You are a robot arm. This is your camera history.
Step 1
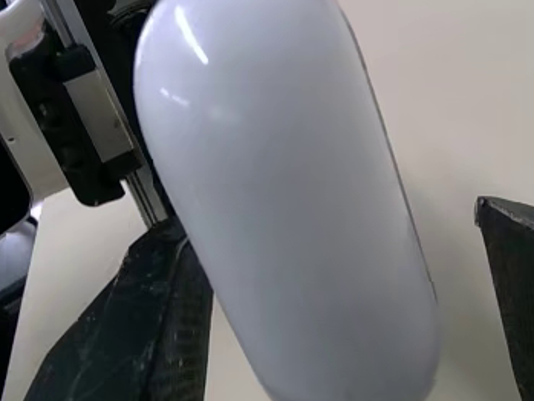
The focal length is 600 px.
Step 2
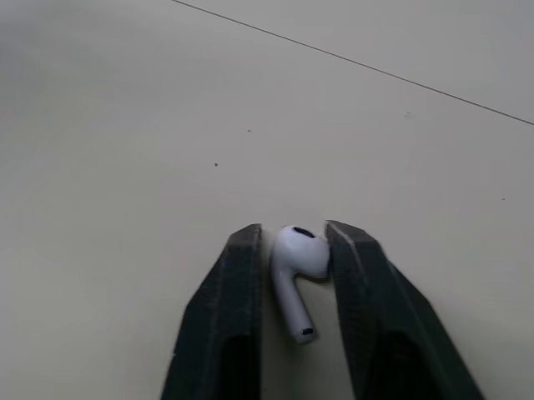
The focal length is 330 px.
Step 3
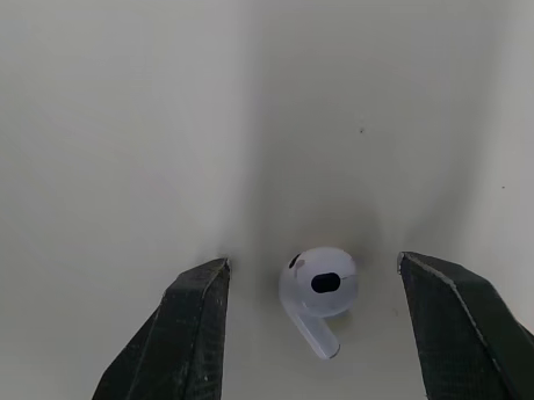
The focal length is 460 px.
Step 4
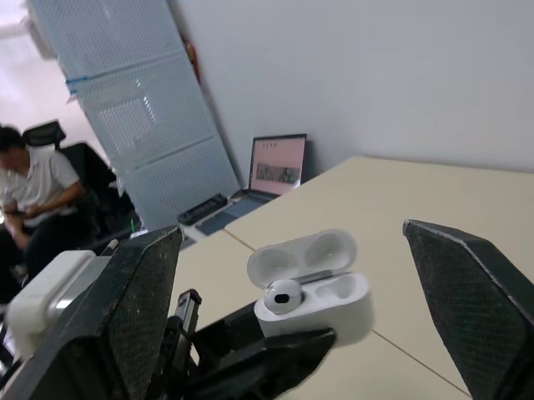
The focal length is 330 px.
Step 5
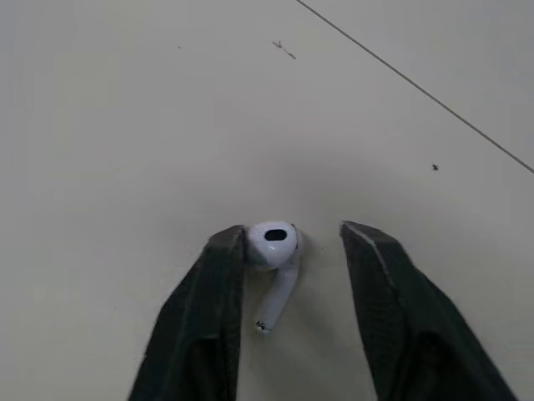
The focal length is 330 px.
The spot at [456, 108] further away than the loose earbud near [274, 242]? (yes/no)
yes
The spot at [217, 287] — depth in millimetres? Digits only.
67
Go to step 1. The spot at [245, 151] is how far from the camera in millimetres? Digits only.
61
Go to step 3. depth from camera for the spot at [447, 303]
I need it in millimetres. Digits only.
76
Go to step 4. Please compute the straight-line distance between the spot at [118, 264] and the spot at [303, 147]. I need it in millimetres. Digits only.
922
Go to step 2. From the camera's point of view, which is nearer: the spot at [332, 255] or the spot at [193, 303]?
spot at [193, 303]
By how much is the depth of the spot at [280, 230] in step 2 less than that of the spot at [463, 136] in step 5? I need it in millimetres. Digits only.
34
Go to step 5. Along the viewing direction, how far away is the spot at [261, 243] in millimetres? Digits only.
92
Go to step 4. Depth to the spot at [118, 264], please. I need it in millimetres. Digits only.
72
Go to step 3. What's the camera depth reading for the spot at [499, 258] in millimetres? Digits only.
109
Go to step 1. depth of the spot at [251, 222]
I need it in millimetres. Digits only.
64
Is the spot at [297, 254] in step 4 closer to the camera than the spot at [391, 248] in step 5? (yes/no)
no
